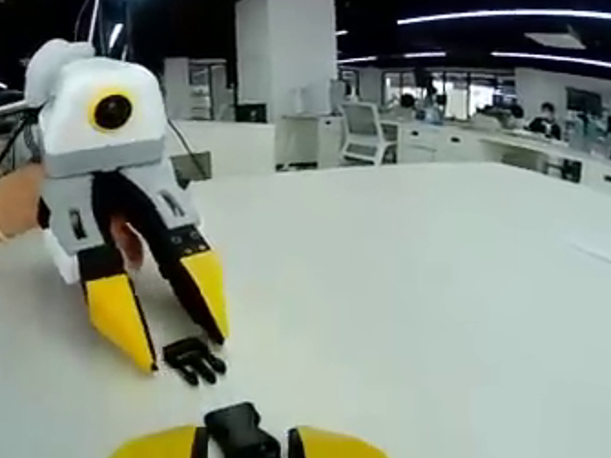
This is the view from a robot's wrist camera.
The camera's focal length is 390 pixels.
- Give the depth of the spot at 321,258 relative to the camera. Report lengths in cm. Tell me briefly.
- Along the camera's viewing axis, the spot at 321,258 is 29 cm out.
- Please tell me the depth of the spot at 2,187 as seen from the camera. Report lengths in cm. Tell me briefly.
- From the viewpoint of this photo, the spot at 2,187 is 22 cm away.
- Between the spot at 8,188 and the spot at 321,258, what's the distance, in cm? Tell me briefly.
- The spot at 8,188 and the spot at 321,258 sit about 25 cm from each other.
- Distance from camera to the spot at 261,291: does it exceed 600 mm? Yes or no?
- No.
